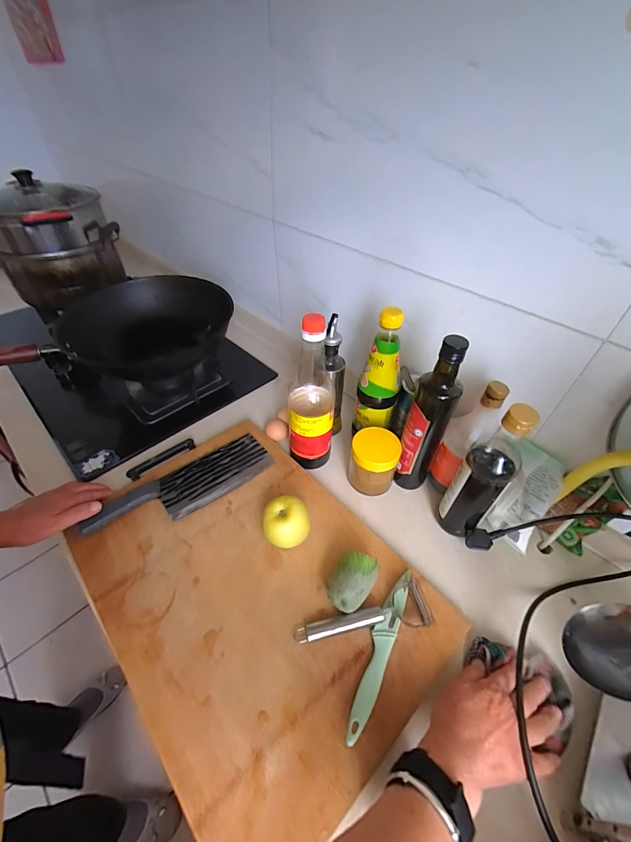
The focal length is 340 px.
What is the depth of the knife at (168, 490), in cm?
56.4
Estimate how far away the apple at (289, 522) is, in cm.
49.3
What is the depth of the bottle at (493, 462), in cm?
47.3
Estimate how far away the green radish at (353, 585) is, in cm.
44.1
